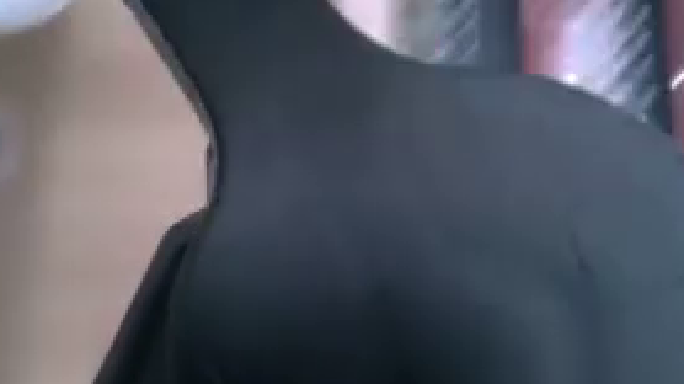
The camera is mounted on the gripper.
Camera-to-spot at (114, 208) range?
Answer: 58.8 centimetres
Depth estimate for the spot at (40, 225), please.
Answer: 57.7 centimetres
Could you check if the spot at (109, 20) is closer to the camera than 40 centimetres?
Answer: no
Distance of the spot at (8, 360) from the lens?
Answer: 51.6 centimetres
How far off is the spot at (40, 225) from the spot at (114, 208)?
Answer: 5.5 centimetres
Could you check if the spot at (52, 291) is closer to the camera than 110 centimetres?
Answer: yes
Give the depth of the spot at (30, 368) relative to the camera.
Answer: 54.2 centimetres
Depth reading at the spot at (82, 304)?
Answer: 56.4 centimetres
